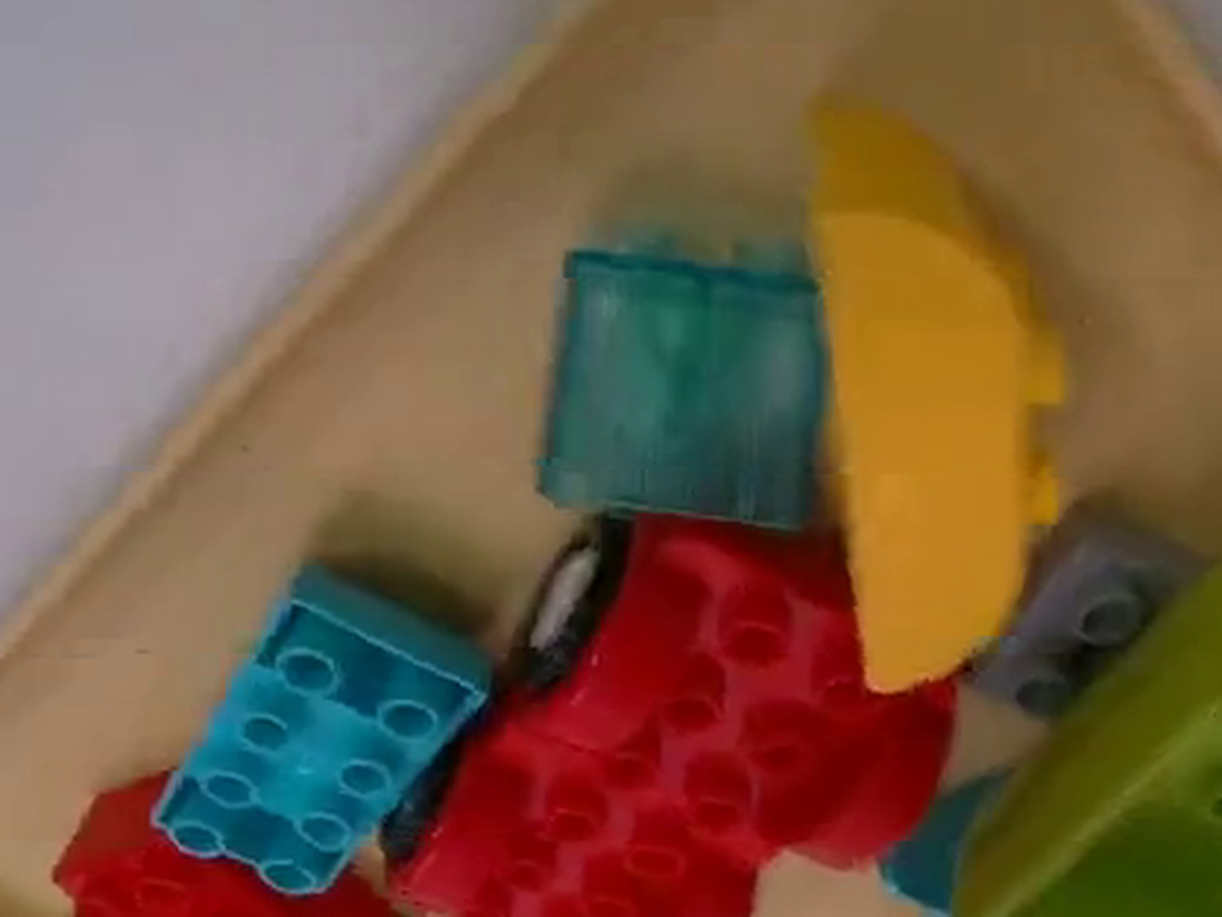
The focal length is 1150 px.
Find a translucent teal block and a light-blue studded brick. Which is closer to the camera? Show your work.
Translucent teal block: at (684, 388), depth ≈ 13.7 cm
Light-blue studded brick: at (320, 728), depth ≈ 17.9 cm
Depths: 13.7 < 17.9
Answer: translucent teal block
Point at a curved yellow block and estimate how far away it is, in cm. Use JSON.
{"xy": [918, 417], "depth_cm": 12.5}
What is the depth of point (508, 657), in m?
0.189
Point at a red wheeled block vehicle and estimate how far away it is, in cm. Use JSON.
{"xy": [678, 733], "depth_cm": 16.7}
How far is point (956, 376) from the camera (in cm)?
12.2
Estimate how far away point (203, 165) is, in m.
0.144
